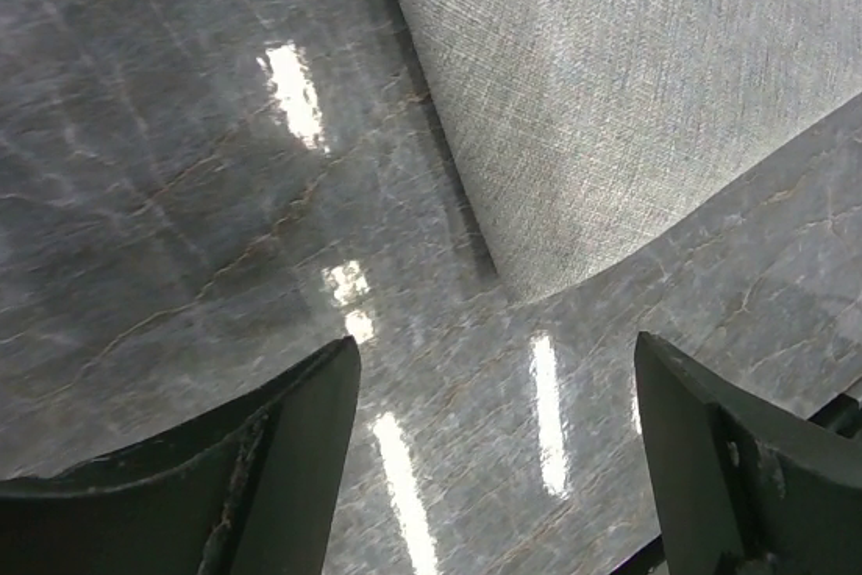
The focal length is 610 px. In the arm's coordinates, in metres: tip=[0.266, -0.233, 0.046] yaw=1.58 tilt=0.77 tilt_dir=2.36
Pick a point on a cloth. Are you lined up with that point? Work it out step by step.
Cloth: pixel (620, 50)
Going straight down, the gripper lands at: (420, 299)
Gap right in the image ≈ 0.056 m
Gap up in the image ≈ 0.068 m
Image right, in the arm's axes = (cos(yaw), sin(yaw)) = (cos(1.58), sin(1.58)) = (-0.009, 1.000)
Image up, in the arm's axes = (-sin(yaw), cos(yaw)) = (-1.000, -0.009)
Move = gap right * image right + gap up * image up = 0.056 * (-0.009, 1.000) + 0.068 * (-1.000, -0.009) = (-0.069, 0.055) m
Target = tip + move = (0.266, -0.233) + (-0.069, 0.055) = (0.197, -0.178) m
Length of the move = sqrt((-0.069)^2 + 0.055^2) = 0.088 m
Lined up (within 0.02 m)? 0.088 >= 0.02, so no
